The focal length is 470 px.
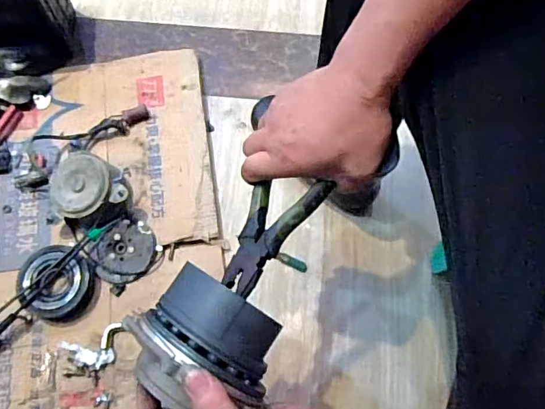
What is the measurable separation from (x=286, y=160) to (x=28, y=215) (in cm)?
54.3

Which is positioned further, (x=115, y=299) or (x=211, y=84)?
(x=211, y=84)

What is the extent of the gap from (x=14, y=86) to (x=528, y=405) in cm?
84.0

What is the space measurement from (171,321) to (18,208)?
1.708 feet

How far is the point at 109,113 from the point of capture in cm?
79.7

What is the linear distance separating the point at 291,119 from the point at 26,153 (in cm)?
58.0

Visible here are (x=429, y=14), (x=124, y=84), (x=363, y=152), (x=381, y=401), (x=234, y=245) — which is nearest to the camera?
(x=429, y=14)

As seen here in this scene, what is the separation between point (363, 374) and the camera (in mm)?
664

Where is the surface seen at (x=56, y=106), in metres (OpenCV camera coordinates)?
(-0.383, -0.173, 0.800)

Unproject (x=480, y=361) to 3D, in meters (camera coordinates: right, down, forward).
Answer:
(0.149, 0.113, 0.345)

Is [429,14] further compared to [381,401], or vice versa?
[381,401]

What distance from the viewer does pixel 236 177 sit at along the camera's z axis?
0.778 metres

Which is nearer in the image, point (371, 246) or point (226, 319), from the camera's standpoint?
point (226, 319)

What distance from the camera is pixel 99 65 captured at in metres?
0.833

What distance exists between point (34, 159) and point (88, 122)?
110 mm

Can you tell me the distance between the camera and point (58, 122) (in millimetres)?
783

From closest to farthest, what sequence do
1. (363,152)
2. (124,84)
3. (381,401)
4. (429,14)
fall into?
1. (429,14)
2. (363,152)
3. (381,401)
4. (124,84)

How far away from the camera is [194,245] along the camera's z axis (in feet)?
2.323

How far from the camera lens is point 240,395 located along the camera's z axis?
0.334m

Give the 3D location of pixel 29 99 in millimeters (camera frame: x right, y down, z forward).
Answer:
(-425, -183, 787)

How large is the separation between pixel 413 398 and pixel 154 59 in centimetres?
68.4

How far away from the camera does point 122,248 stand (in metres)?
0.699

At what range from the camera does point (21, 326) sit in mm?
665
